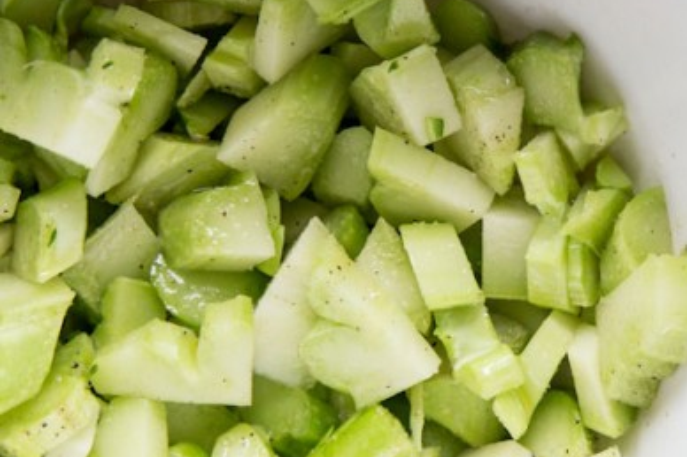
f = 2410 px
1. What is the depth value of the diced green vegetable piece near 360,333?
approximately 44.8 cm
2. In three-dimensional space, how far apart are the diced green vegetable piece near 360,333 and the surface at 555,13?
approximately 7.0 cm
3. The surface at 555,13 is how far from the camera?
approximately 45.4 cm
